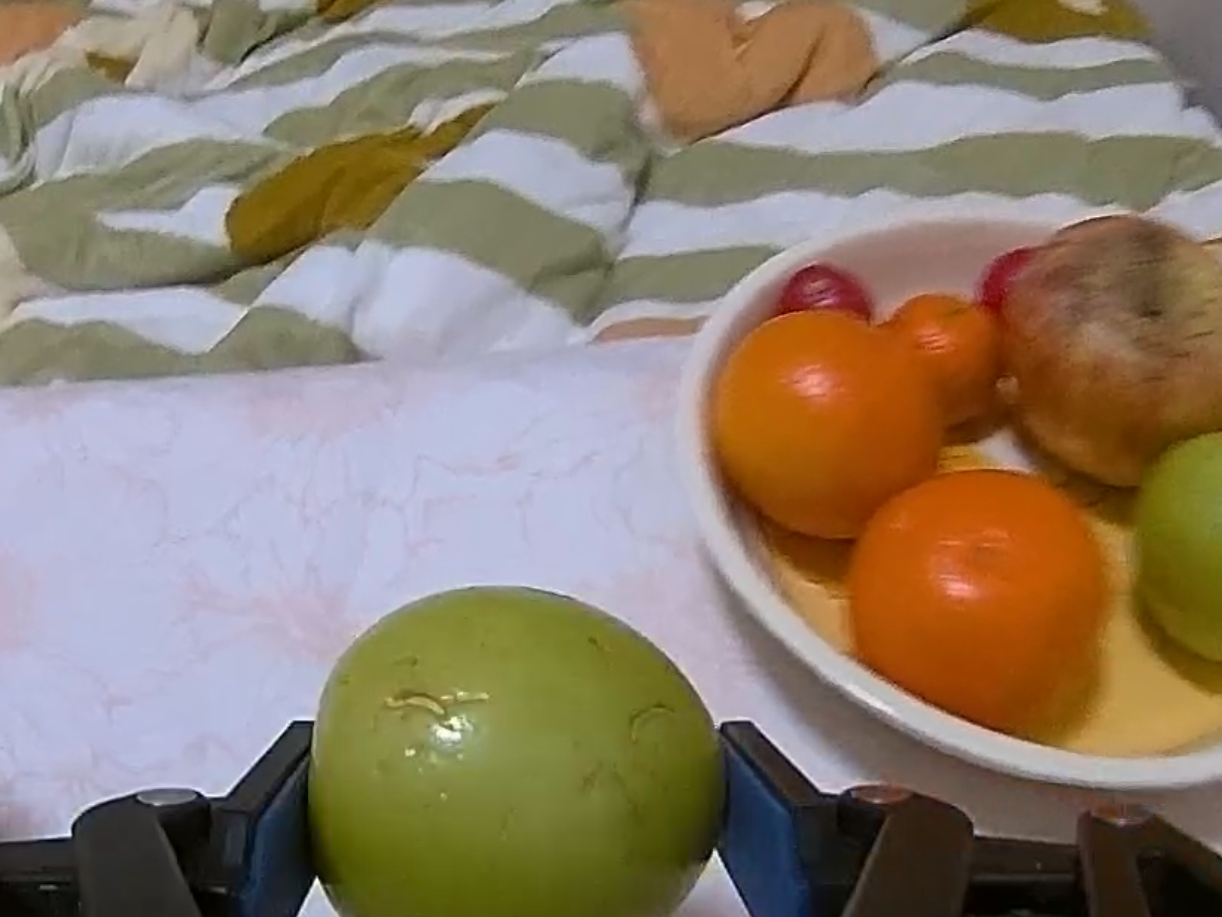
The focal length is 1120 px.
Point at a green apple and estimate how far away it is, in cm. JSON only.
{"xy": [515, 780], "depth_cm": 10.9}
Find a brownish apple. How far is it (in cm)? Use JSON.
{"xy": [1133, 349], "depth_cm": 23.6}
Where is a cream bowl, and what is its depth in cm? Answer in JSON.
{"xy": [739, 550], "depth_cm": 23.7}
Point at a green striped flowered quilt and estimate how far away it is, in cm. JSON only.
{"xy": [381, 163], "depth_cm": 73.9}
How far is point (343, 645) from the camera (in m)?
0.27
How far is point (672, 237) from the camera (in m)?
0.72
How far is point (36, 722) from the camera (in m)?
0.27
